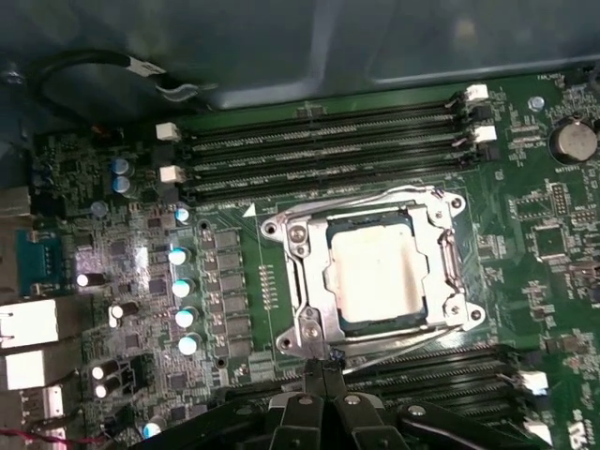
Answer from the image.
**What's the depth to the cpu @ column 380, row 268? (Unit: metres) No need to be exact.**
0.18 metres.

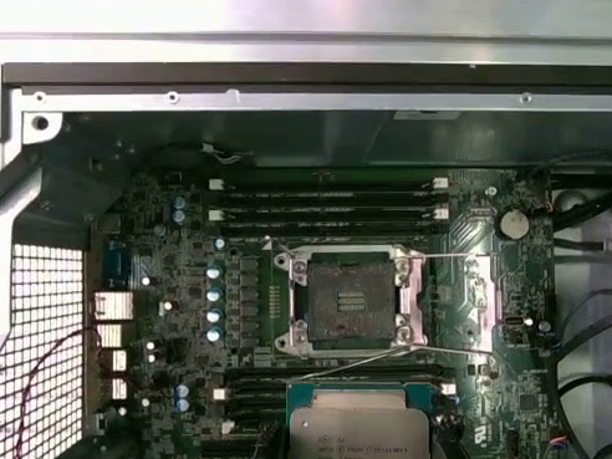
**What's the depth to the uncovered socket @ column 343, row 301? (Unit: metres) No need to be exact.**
0.33 metres.

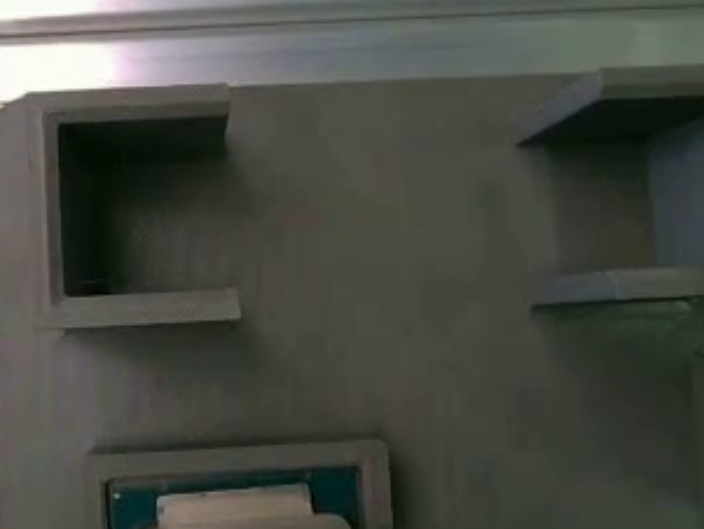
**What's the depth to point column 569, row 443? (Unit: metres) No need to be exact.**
0.20 metres.

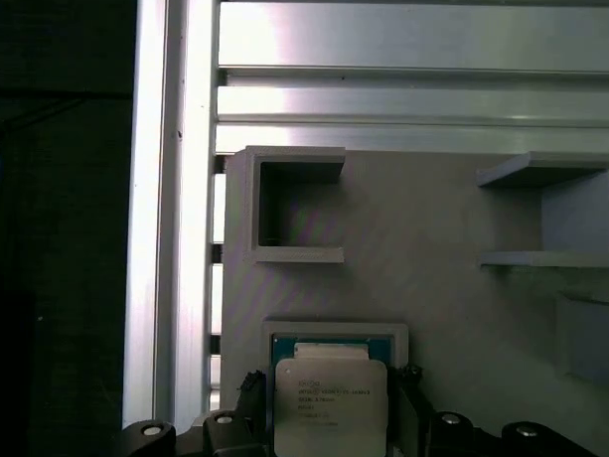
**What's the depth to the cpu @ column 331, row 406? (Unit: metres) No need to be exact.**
0.14 metres.

